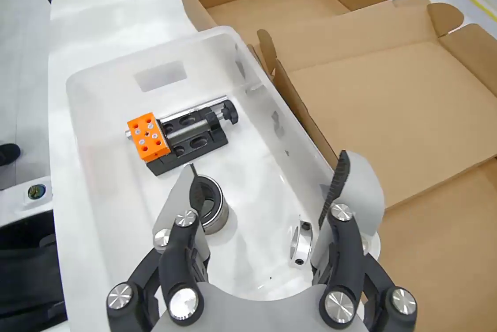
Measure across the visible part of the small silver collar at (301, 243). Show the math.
Actual size ~ 5.1 cm
Endpoints: (298, 267), (305, 221)
Size in pixels = sqrt((305 - 298)**2 + (267 - 221)**2) = 47 px
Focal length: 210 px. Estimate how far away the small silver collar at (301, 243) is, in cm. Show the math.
Depth = focal length * actual size / size in pixels = 210 * 5.1 / 47 = 22.8 cm
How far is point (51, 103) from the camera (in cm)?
31.9
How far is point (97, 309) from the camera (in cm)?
21.9
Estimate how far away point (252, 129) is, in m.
0.315
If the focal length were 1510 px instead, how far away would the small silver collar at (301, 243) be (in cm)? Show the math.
Depth = focal length * actual size / size in pixels = 1510 * 5.1 / 47 = 163.9 cm
